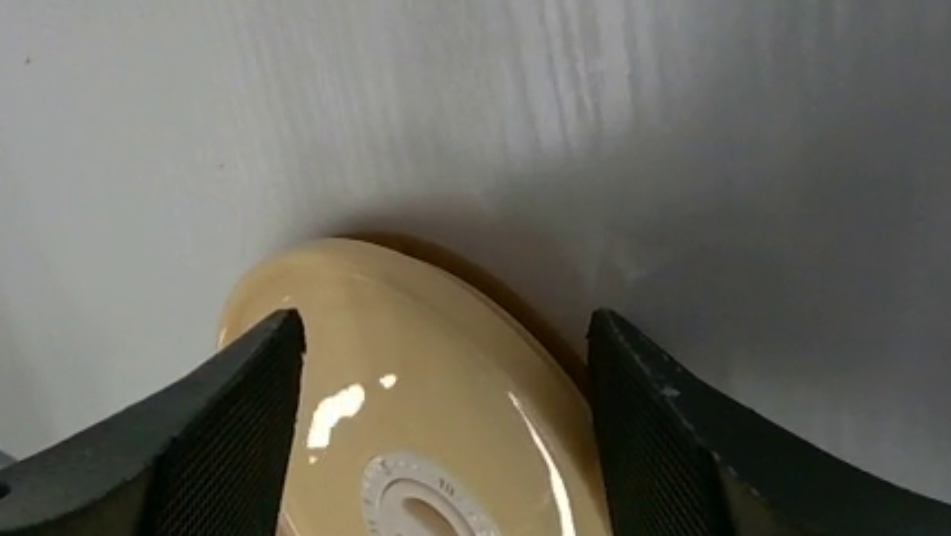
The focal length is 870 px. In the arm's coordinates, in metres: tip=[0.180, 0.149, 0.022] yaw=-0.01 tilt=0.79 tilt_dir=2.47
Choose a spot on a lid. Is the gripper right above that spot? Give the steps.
Lid: pixel (443, 485)
Spot straight below the gripper: (462, 308)
Error right in the picture ≈ -0.004 m
Error up in the picture ≈ -0.041 m
Picture right, in the arm's axes = (cos(yaw), sin(yaw)) = (cos(-0.01), sin(-0.01)) = (1.000, -0.010)
Picture up, in the arm's axes = (-sin(yaw), cos(yaw)) = (0.010, 1.000)
Move = error right × picture right + error up × picture up = -0.004 × (1.000, -0.010) + (-0.041) × (0.010, 1.000) = (-0.004, -0.041) m
Goal = tip + move = (0.180, 0.149) + (-0.004, -0.041) = (0.176, 0.108) m
Distance to move = √((-0.004)² + (-0.041)²) = 0.041 m
Lined up (within 0.02 m)? 0.041 ≥ 0.02, so no
